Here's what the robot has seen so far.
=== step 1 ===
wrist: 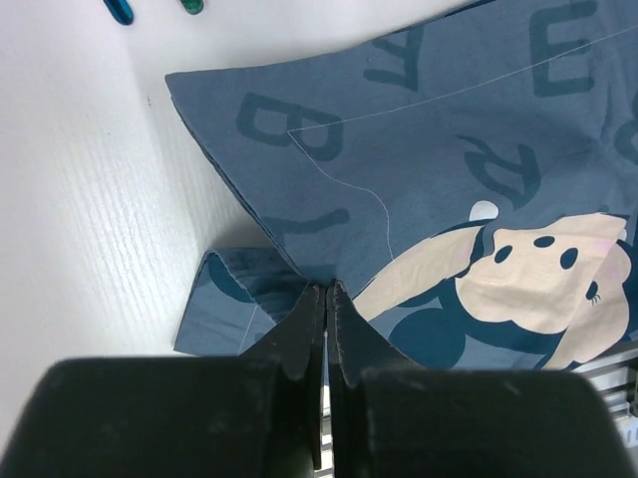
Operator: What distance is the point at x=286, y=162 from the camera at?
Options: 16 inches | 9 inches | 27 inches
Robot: 9 inches
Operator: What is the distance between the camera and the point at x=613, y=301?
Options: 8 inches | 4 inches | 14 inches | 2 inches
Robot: 14 inches
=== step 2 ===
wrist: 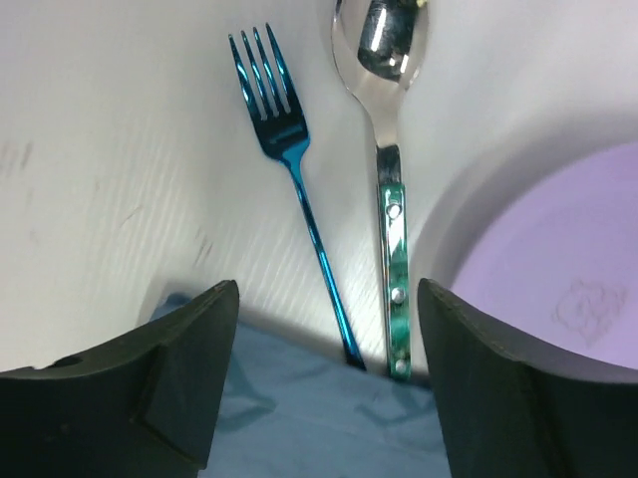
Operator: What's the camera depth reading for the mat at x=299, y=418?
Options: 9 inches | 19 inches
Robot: 9 inches
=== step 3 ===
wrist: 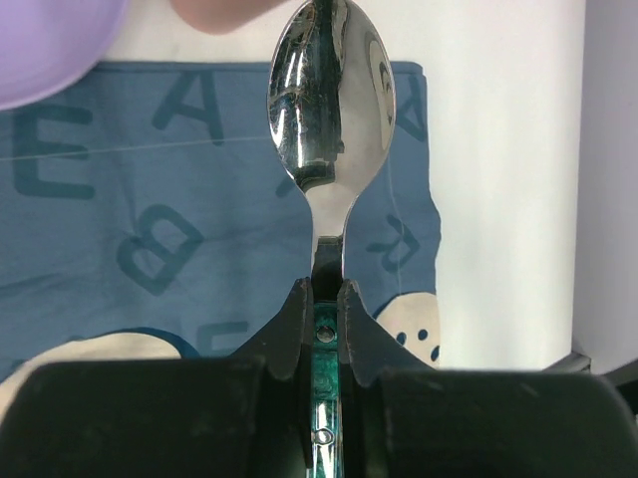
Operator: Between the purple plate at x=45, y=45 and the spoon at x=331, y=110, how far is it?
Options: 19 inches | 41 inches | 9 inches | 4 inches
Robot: 9 inches
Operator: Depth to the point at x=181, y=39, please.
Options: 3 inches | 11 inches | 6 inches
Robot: 11 inches
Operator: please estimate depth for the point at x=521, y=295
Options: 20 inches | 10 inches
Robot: 20 inches
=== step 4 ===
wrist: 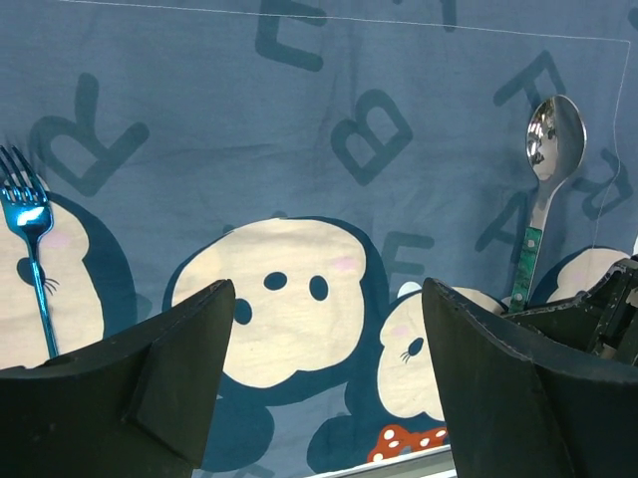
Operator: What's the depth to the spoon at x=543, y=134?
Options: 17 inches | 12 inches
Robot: 12 inches
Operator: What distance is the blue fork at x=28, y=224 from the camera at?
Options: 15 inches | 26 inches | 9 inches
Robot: 9 inches
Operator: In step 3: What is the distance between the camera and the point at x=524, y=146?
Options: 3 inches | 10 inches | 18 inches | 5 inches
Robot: 18 inches
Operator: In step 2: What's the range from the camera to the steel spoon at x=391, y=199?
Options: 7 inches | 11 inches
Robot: 7 inches
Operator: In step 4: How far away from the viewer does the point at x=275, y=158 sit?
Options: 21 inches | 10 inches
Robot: 10 inches
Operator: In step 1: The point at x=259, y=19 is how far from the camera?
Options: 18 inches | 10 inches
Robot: 10 inches
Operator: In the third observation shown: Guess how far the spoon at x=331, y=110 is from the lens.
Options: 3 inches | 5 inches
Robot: 5 inches
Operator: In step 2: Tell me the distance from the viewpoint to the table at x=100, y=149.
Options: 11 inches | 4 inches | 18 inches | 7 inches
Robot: 7 inches
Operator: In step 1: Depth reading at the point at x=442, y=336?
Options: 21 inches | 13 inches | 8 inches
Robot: 13 inches
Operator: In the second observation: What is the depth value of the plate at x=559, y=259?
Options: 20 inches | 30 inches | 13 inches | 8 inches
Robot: 8 inches
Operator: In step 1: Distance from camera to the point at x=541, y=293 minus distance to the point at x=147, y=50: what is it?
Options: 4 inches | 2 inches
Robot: 4 inches
